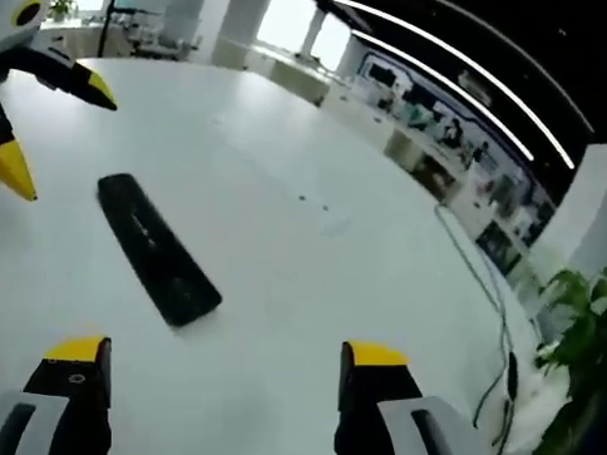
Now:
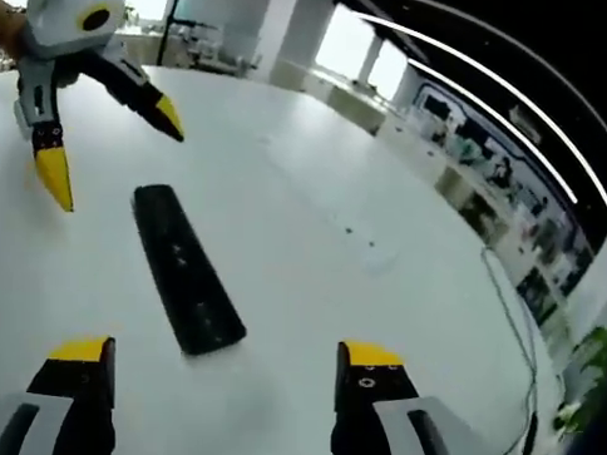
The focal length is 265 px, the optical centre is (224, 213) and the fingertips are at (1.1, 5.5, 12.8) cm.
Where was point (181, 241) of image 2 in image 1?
[148, 224]
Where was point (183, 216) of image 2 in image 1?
[147, 201]
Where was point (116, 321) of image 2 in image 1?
[98, 310]
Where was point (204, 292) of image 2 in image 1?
[179, 268]
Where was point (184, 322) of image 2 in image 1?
[164, 297]
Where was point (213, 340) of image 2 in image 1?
[193, 309]
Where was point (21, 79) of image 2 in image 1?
out of view
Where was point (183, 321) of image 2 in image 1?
[163, 296]
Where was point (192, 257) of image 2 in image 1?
[161, 238]
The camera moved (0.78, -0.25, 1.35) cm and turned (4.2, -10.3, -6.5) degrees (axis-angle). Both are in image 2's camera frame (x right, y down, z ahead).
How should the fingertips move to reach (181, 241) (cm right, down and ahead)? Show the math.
Same point in image 1: (148, 224)
Lens distortion: too large to triangulate
Estimated depth ~ 19.7 cm
Right of the camera = (x - centre x) * depth / focal length = (181 - 224) * 19.7 / 265 = -3.2 cm
Down from the camera = (y - centre y) * depth / focal length = (241 - 213) * 19.7 / 265 = 2.1 cm
From the fingertips = (right, down, depth) - fingertips = (-3.2, 2.1, 19.7) - (1.1, 5.5, 12.8) = (-4.3, -3.4, 6.9) cm
Is that point where the fingertips would close? no
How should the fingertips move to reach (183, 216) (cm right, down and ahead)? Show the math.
Same point in image 1: (147, 201)
Lens distortion: too large to triangulate
Estimated depth ~ 21.9 cm
Right of the camera = (x - centre x) * depth / focal length = (183 - 224) * 21.9 / 265 = -3.4 cm
Down from the camera = (y - centre y) * depth / focal length = (216 - 213) * 21.9 / 265 = 0.2 cm
From the fingertips = (right, down, depth) - fingertips = (-3.4, 0.2, 21.9) - (1.1, 5.5, 12.8) = (-4.5, -5.3, 9.1) cm
Is that point where the fingertips would close? no
